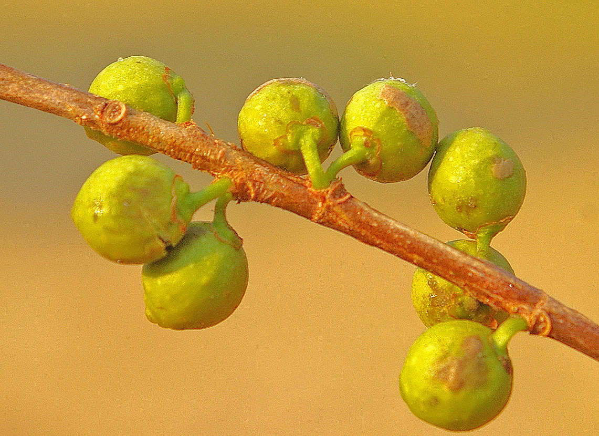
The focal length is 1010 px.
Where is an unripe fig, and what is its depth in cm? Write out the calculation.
Pixel: (459, 373)
Edges: (412, 411), (524, 321)
Size in pixels = sqrt((524 - 412)^2 + (411 - 321)^2) = 144 px
Actual size: about 1.3 cm
Distance from the camera = focal length * actual size / size in pixels = 1010 * 1.3 / 144 = 9.1 cm
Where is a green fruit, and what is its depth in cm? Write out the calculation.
Pixel: (132, 208)
Edges: (73, 219), (186, 197)
Size in pixels = sqrt((186 - 73)^2 + (219 - 197)^2) = 115 px
Actual size: about 1.0 cm
Distance from the camera = focal length * actual size / size in pixels = 1010 * 1.0 / 115 = 8.8 cm
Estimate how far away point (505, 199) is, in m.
0.102
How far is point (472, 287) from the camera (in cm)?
9.7
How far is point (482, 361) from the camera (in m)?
0.091
